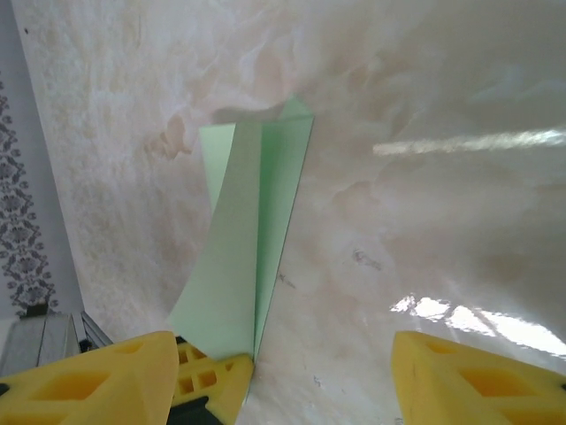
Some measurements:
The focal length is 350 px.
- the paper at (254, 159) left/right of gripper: Left.
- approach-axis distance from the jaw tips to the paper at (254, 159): 9 cm.
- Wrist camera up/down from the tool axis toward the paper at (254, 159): Up.
